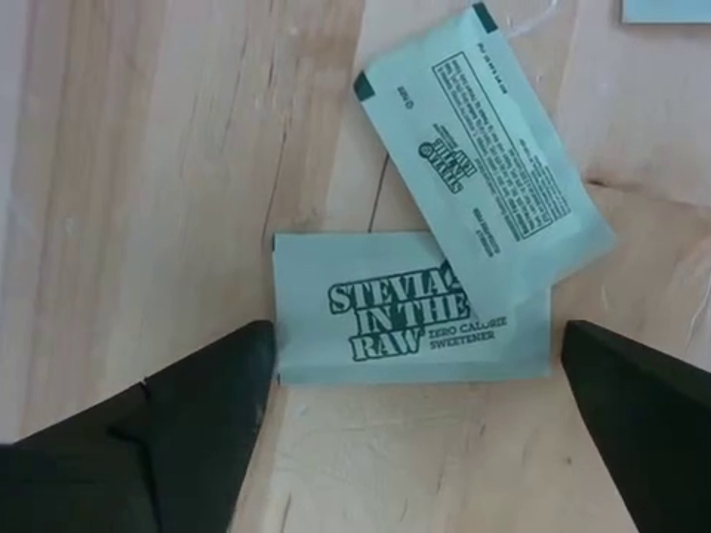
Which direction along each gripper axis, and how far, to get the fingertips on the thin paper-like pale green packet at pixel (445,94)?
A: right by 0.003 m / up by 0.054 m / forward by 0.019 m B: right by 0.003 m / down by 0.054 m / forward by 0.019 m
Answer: A
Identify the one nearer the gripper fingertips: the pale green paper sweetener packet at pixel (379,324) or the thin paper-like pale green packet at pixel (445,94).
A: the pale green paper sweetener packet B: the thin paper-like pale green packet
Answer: A
